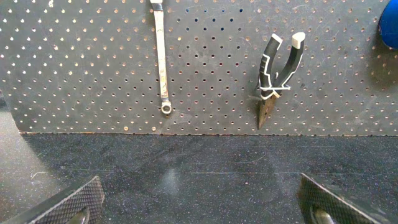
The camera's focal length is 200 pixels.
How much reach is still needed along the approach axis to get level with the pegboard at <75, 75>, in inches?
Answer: 9.6
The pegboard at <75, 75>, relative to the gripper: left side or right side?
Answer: left
